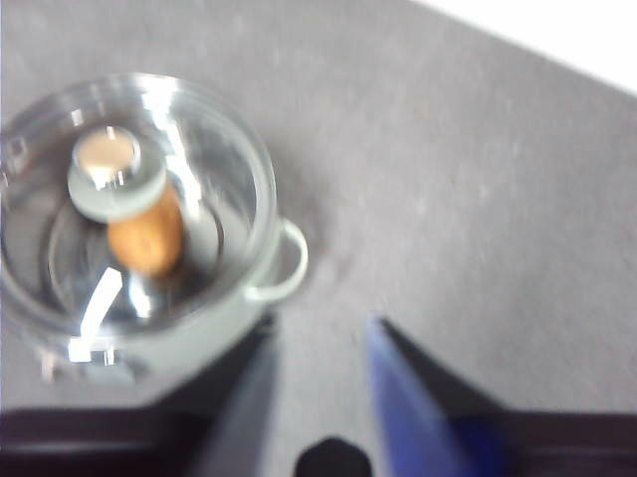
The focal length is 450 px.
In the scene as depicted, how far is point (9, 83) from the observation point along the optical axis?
56.8 centimetres

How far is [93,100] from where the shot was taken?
1.301 feet

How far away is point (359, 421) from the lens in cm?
43.8

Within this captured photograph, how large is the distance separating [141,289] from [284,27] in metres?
0.435

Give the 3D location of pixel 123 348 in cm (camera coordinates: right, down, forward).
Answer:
(-14.7, 8.1, 32.8)

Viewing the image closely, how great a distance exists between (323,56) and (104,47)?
0.299 metres

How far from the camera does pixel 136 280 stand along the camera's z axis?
1.446 feet

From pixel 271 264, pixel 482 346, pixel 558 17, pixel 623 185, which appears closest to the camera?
pixel 271 264

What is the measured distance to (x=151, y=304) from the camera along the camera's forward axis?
0.441 metres

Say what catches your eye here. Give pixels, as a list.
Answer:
- lid (149, 214)

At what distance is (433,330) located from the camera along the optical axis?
1.588 ft

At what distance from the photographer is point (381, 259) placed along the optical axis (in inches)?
20.25

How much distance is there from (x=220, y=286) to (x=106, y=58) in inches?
17.01

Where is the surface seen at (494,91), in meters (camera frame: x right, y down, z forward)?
(0.237, -0.206, 0.638)

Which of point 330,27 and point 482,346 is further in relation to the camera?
point 330,27

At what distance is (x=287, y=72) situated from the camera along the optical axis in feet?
2.040

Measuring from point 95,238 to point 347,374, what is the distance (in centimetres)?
28.6
